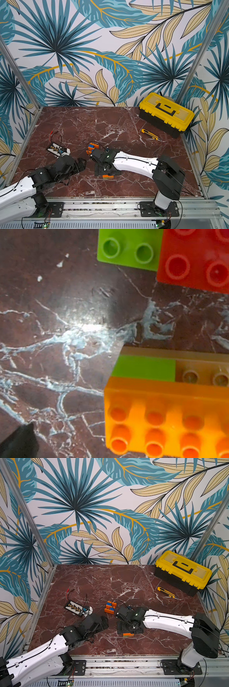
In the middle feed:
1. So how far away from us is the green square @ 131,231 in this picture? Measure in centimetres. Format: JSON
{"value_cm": 10.8}
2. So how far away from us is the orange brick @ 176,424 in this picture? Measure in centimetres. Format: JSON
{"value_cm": 10.7}
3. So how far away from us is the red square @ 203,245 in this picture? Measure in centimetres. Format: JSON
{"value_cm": 8.6}
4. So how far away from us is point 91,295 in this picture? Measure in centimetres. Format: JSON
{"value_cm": 13.9}
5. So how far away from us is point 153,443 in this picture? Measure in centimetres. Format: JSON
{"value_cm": 11.1}
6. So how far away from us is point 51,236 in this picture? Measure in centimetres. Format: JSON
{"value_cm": 13.0}
